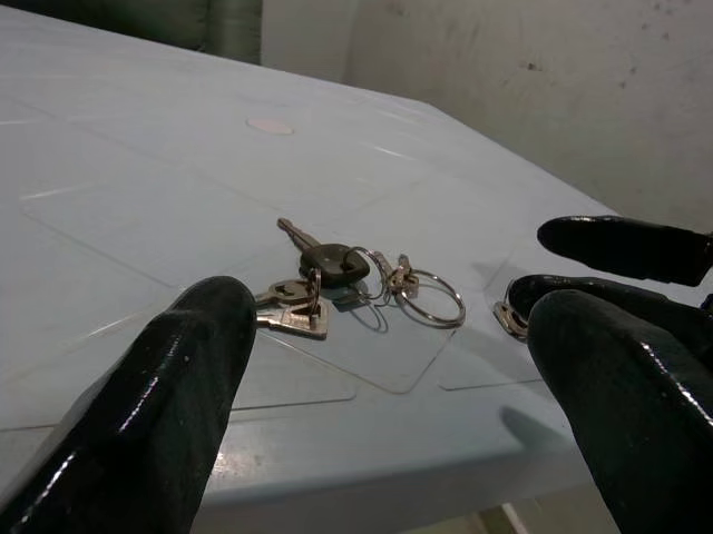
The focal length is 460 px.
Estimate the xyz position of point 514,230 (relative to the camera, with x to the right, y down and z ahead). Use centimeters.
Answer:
(13.3, -3.1, 39.6)

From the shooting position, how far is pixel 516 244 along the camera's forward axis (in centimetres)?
36.9

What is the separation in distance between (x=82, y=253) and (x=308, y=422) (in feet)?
0.45

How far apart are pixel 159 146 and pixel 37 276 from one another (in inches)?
7.32

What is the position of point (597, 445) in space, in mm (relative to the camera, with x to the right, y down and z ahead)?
(40, 31, 78)

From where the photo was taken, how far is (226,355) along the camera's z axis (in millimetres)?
83

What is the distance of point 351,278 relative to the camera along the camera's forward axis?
24.1 cm

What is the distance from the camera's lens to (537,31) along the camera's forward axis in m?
0.87

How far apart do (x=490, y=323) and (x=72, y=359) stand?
0.20 meters

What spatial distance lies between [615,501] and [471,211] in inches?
13.84

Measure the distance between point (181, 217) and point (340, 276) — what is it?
106 millimetres

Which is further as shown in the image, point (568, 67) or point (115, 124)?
point (568, 67)

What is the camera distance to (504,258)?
33.7cm

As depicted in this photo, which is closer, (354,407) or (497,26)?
(354,407)

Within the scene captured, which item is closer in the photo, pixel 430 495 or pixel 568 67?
pixel 430 495

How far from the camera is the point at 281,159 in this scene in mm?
399

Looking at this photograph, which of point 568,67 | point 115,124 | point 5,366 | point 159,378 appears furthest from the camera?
point 568,67

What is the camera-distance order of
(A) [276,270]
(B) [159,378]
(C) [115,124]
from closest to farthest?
(B) [159,378], (A) [276,270], (C) [115,124]

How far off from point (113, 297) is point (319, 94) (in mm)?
580

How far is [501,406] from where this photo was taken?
201 mm

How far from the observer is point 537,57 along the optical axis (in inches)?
34.20

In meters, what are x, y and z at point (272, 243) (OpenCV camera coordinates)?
(-0.052, -0.013, 0.269)

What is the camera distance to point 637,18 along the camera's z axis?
2.542ft
